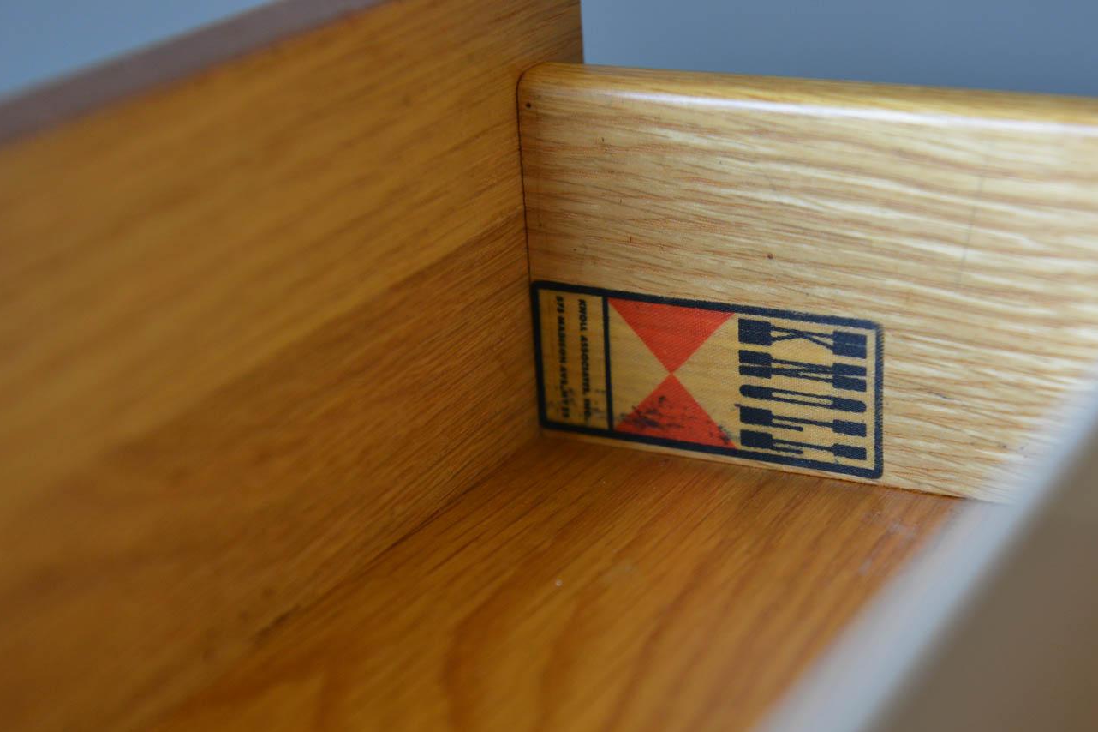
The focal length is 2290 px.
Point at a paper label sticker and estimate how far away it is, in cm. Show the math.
Pixel: (711, 379)
Opposite edges: (535, 345), (878, 406)
Span in pixels = sqrt((878 - 535)^2 + (406 - 345)^2) = 348 px
True span ≈ 5.6 cm
Distance from the camera = focal length * true span / span in pixels = 2290 * 5.6 / 348 = 36.9 cm
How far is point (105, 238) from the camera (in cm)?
29.8
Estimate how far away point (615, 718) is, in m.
0.318
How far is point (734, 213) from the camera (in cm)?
35.5
